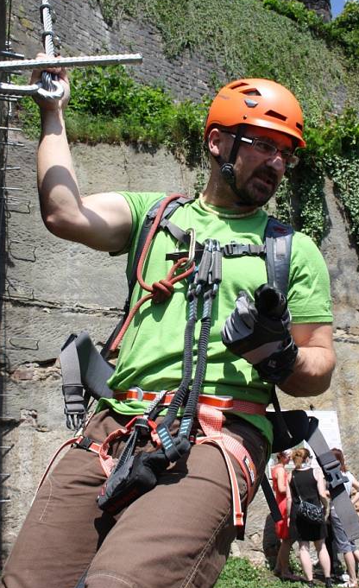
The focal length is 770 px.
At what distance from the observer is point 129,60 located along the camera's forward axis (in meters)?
2.74

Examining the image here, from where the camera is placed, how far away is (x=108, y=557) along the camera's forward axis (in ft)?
6.76

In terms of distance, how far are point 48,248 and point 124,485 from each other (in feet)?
19.2

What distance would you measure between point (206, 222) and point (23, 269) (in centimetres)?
501

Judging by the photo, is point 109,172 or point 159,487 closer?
point 159,487

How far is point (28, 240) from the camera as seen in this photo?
7.86m

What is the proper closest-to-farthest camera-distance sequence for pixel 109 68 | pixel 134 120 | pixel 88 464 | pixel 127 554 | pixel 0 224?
pixel 127 554, pixel 88 464, pixel 0 224, pixel 134 120, pixel 109 68

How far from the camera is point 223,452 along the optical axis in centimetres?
238

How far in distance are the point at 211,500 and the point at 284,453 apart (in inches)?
265

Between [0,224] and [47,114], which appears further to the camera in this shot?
[0,224]

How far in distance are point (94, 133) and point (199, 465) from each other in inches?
277

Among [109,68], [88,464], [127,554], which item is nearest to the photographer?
[127,554]

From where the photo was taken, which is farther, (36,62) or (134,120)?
(134,120)

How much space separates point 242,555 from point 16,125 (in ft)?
17.4

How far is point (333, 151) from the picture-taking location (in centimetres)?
1070

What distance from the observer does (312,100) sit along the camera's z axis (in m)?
17.4

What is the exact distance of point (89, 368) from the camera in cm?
306

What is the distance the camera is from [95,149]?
8.84 m

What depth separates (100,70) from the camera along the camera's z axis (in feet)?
39.7

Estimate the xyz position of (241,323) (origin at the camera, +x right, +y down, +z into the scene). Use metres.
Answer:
(0.19, 0.09, 2.36)

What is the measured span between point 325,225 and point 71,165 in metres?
7.91

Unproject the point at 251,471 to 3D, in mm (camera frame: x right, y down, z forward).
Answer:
(233, 571, 2486)

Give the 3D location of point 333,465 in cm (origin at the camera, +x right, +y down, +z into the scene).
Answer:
(56, 63, 281)
